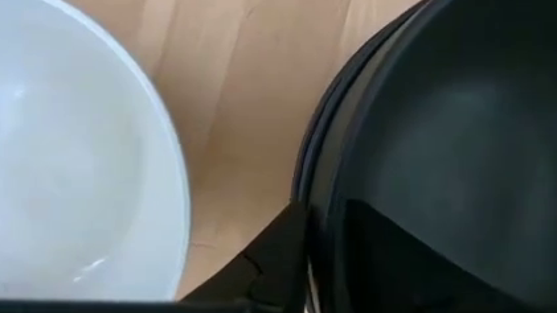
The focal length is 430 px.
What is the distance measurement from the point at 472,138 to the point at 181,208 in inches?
4.03

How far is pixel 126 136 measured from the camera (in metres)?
0.20

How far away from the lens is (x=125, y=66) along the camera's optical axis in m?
0.14

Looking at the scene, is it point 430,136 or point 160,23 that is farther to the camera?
point 160,23

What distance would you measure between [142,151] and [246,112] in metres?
0.05

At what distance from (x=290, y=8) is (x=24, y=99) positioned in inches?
5.09

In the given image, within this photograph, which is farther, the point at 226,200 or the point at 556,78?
the point at 226,200

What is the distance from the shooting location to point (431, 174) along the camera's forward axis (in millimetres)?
146

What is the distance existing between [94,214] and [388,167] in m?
0.14

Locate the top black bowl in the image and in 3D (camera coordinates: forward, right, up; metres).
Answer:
[521,140], at (0.148, 0.085, 0.006)

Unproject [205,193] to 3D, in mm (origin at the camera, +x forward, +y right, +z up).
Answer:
(213, -36, -18)

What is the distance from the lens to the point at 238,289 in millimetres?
62

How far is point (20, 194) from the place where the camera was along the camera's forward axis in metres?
0.20

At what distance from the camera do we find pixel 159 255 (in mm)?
163

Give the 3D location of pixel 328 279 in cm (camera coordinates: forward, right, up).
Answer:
(9.1, 1.1, -2.6)

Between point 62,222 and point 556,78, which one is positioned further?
point 62,222

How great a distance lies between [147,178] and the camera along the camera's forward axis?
19.5cm

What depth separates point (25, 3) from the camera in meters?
0.14
